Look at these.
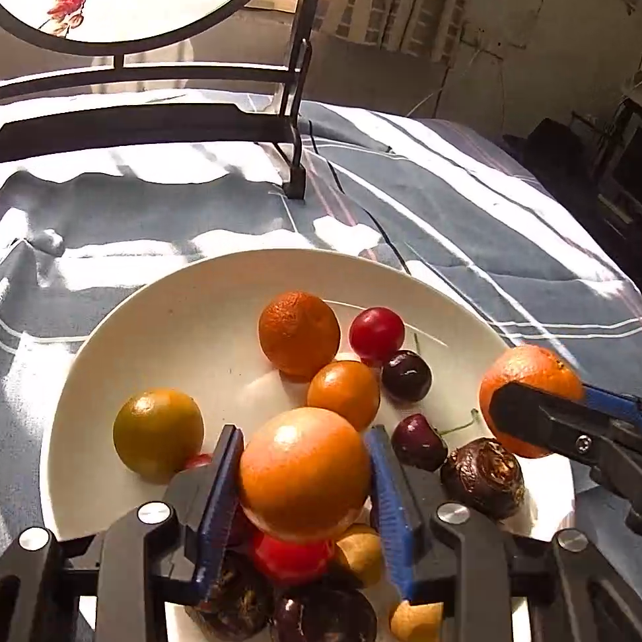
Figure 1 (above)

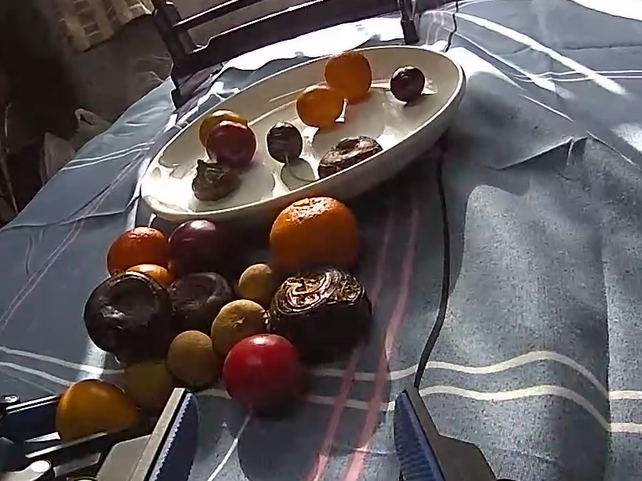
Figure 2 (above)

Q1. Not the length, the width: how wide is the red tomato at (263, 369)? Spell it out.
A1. Three centimetres

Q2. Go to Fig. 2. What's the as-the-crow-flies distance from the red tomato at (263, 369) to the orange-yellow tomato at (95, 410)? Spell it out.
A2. Seven centimetres

